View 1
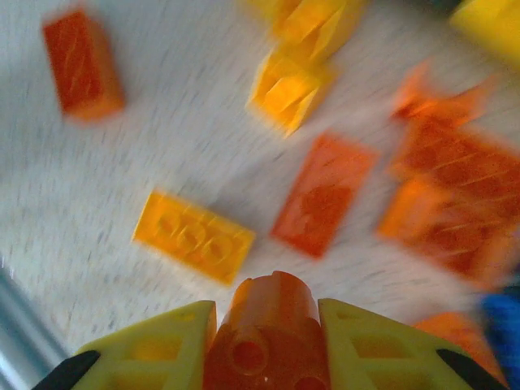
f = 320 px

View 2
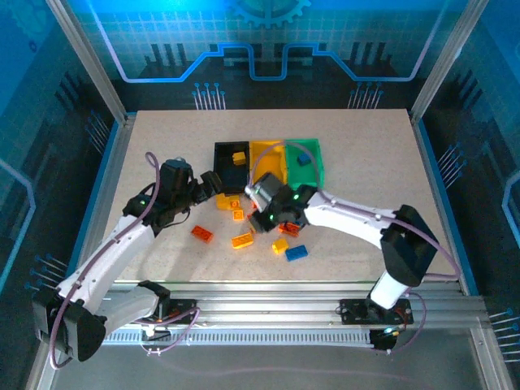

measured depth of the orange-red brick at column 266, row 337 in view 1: 71 millimeters.
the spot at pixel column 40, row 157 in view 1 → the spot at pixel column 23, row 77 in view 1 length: 59 millimeters.
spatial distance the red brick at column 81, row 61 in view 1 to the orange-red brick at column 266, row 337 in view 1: 197 millimeters.
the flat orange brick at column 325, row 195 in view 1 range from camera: 169 millimeters.
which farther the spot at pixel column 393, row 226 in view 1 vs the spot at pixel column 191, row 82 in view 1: The spot at pixel column 191, row 82 in view 1.
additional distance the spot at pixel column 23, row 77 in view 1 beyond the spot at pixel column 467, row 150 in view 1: 73 millimeters.
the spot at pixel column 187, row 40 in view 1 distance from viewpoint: 198 millimeters.
